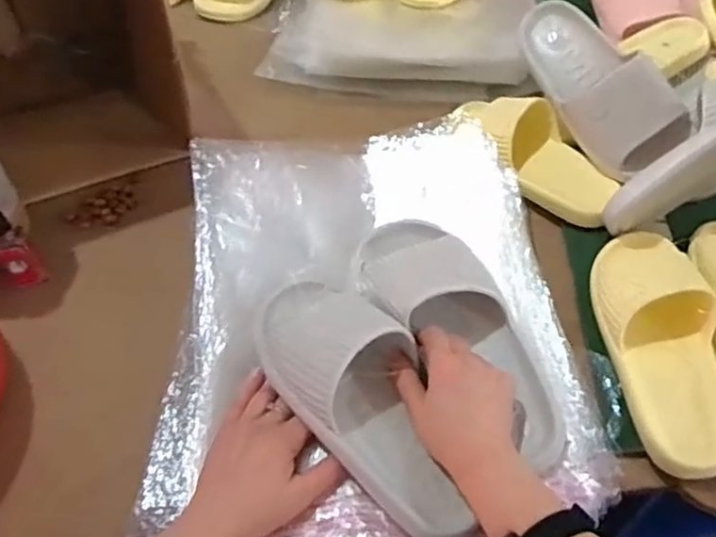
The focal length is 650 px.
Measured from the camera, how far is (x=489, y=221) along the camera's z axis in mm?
662

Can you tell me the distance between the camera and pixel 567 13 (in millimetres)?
784

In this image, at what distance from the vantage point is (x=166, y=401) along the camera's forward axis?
61.2 centimetres

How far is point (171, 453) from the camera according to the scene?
0.58 meters

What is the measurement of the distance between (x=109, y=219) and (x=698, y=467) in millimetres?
639

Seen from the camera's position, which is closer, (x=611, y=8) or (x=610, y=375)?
(x=610, y=375)

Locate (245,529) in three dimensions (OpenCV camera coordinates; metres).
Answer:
(-0.079, 0.194, 0.506)

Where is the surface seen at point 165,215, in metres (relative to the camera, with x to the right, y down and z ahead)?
(-0.201, -0.058, 0.751)

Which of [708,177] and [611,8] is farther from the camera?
[611,8]

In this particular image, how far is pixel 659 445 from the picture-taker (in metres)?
0.54

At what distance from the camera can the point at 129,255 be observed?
0.71m

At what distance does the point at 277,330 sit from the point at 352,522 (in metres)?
0.17

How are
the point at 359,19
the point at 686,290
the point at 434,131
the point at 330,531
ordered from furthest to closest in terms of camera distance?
the point at 359,19, the point at 434,131, the point at 686,290, the point at 330,531

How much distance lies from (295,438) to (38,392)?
24.2 cm

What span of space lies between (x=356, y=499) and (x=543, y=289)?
261mm

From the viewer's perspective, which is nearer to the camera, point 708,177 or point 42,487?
point 42,487

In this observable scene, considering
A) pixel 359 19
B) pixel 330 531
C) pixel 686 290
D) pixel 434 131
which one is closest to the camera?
pixel 330 531

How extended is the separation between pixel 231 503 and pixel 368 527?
0.11 metres

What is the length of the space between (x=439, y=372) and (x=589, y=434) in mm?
146

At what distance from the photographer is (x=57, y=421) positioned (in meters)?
0.62

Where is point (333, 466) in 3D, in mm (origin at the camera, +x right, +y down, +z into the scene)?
(-16, 160, 538)

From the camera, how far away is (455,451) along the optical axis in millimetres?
510

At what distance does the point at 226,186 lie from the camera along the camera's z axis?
0.68 meters
